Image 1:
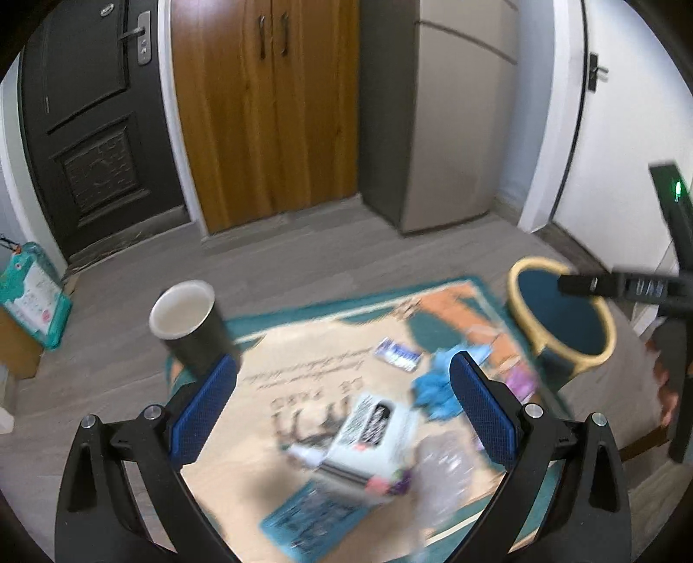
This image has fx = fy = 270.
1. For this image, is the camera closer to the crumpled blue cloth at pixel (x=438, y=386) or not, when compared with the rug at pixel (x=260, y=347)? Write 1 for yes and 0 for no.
1
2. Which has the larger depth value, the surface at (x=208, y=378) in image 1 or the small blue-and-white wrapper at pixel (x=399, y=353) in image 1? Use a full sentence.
For the surface at (x=208, y=378) in image 1 versus the small blue-and-white wrapper at pixel (x=399, y=353) in image 1, the deeper object is the small blue-and-white wrapper at pixel (x=399, y=353) in image 1.
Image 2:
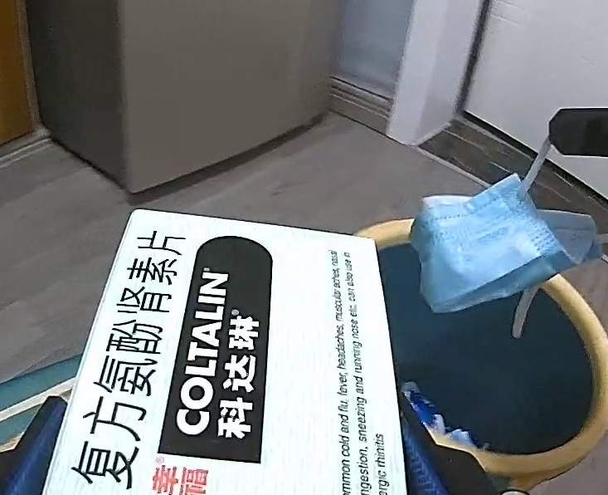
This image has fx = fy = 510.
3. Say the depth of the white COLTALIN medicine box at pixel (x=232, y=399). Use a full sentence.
The distance between the camera and the white COLTALIN medicine box at pixel (x=232, y=399) comes out to 101 mm.
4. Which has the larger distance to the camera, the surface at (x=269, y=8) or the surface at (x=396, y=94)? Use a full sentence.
Of the surface at (x=269, y=8) and the surface at (x=396, y=94), the more remote from the camera is the surface at (x=396, y=94).
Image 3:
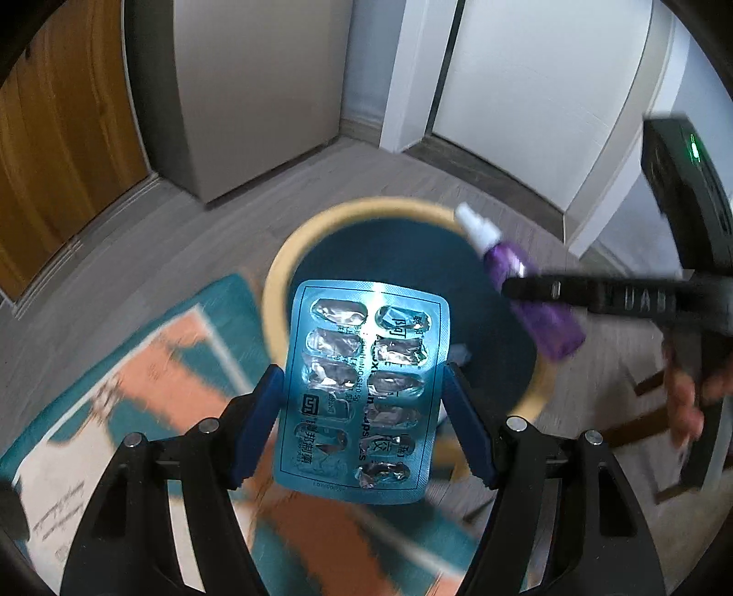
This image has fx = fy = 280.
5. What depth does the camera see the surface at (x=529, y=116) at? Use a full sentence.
Measured from the camera, the surface at (x=529, y=116) is 766 mm away.
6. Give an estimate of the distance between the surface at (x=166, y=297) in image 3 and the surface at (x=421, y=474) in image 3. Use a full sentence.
The segment joining the surface at (x=166, y=297) in image 3 and the surface at (x=421, y=474) in image 3 has a length of 582 mm.
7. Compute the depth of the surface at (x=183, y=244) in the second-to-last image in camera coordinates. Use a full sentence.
From the lens, the surface at (x=183, y=244) in the second-to-last image is about 130 mm away.
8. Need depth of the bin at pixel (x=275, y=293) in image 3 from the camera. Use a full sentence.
The bin at pixel (x=275, y=293) in image 3 is at a depth of 203 mm.
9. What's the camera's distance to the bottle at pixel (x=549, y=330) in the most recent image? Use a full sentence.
Along the camera's viewing axis, the bottle at pixel (x=549, y=330) in the most recent image is 146 mm out.
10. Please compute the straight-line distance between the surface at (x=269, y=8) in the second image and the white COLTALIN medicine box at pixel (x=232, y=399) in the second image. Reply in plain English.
Straight-line distance, the surface at (x=269, y=8) in the second image to the white COLTALIN medicine box at pixel (x=232, y=399) in the second image: 892 mm.
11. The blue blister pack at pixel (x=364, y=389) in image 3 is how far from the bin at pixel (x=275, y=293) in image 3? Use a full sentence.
A straight line from the bin at pixel (x=275, y=293) in image 3 to the blue blister pack at pixel (x=364, y=389) in image 3 would be 122 mm long.
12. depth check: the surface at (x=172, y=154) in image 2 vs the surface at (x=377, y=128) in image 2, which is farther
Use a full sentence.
Comparing how far the surface at (x=172, y=154) in image 2 and the surface at (x=377, y=128) in image 2 are from the camera, the farther is the surface at (x=377, y=128) in image 2.
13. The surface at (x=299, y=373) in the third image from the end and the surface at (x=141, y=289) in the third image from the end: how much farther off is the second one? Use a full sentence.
The depth gap between the surface at (x=299, y=373) in the third image from the end and the farther surface at (x=141, y=289) in the third image from the end is 438 mm.
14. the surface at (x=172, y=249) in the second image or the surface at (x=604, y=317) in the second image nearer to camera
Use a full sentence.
Between the surface at (x=172, y=249) in the second image and the surface at (x=604, y=317) in the second image, the one that comes first in depth is the surface at (x=172, y=249) in the second image.
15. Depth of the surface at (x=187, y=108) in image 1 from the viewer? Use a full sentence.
Along the camera's viewing axis, the surface at (x=187, y=108) in image 1 is 537 mm out.
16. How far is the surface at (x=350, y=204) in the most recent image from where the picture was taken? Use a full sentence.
The distance between the lens and the surface at (x=350, y=204) in the most recent image is 279 mm.
